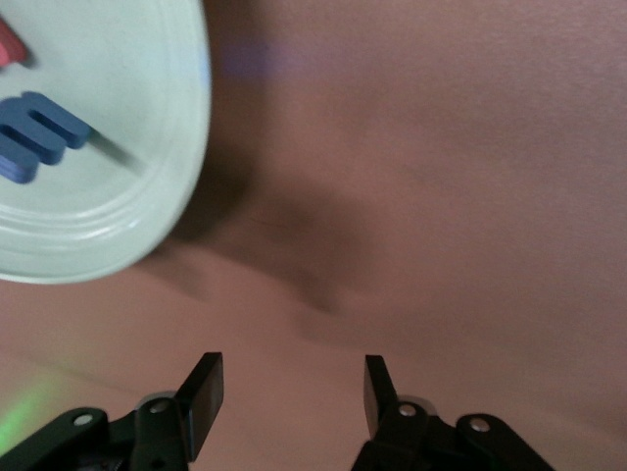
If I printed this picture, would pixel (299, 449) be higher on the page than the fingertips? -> no
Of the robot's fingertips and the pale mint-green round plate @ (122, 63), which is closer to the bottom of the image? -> the robot's fingertips
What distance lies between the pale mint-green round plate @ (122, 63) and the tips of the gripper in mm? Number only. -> 139
